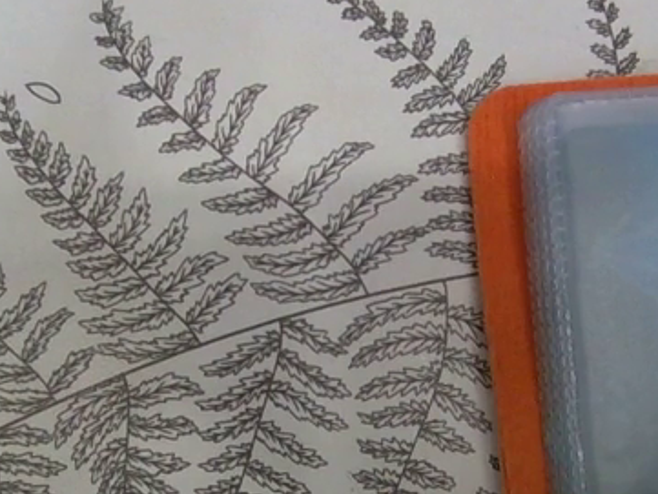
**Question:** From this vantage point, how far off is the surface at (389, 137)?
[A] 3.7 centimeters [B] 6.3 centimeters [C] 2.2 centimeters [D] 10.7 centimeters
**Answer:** D

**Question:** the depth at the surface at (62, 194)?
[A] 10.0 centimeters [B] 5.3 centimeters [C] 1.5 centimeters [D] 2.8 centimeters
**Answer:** A

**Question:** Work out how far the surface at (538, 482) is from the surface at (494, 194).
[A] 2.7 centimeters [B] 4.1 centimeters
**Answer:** B

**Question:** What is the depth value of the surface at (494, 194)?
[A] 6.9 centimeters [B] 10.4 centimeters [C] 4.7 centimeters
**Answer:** B

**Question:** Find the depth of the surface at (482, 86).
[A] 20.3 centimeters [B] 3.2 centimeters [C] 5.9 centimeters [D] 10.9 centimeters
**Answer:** D

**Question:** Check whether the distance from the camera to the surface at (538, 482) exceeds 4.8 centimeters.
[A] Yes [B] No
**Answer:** A

